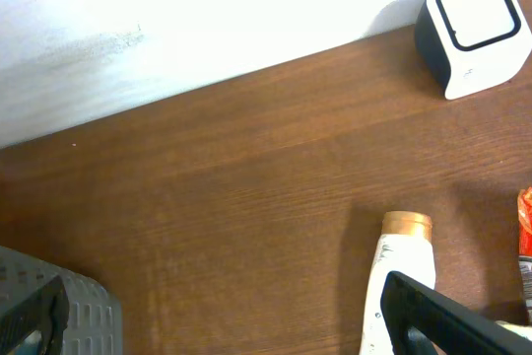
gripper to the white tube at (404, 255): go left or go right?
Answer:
Right, that's it.
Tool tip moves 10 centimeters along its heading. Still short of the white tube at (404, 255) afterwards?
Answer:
yes
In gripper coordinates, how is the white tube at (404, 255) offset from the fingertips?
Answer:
Move the gripper 18.4 centimeters to the right, 14.4 centimeters down and 19.0 centimeters forward.
